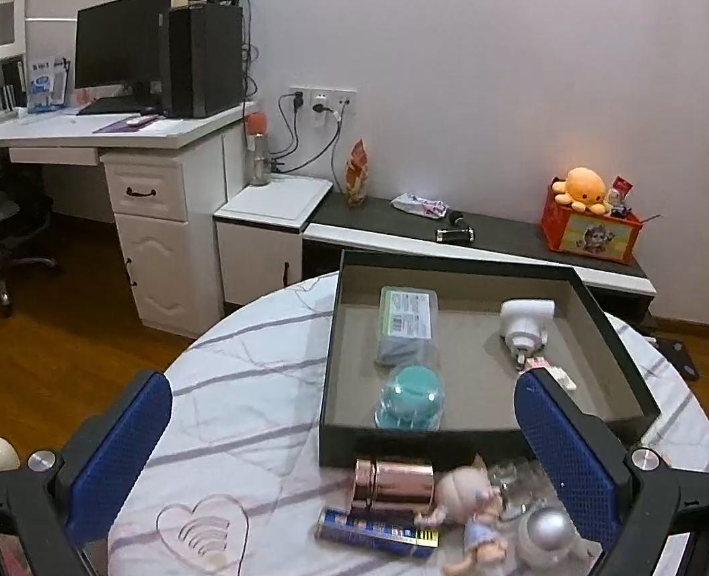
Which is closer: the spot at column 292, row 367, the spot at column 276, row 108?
The spot at column 292, row 367
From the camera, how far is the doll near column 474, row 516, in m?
0.232 m
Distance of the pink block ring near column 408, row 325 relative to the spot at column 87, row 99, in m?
I can't answer that: there isn't a pink block ring in the photo.
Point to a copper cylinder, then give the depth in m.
column 393, row 482, 0.242 m
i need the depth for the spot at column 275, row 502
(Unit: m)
0.258 m
